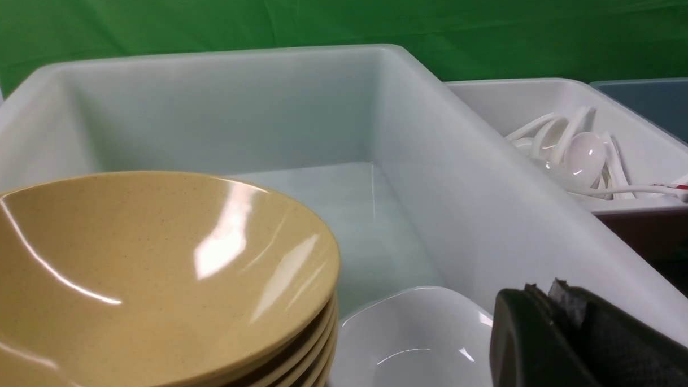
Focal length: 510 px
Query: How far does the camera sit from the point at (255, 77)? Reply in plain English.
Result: Its depth is about 59.7 centimetres.
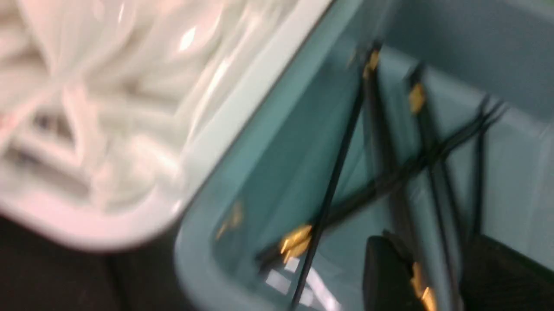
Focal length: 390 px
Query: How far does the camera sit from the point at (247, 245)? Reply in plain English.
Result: Its depth is about 25.8 centimetres.
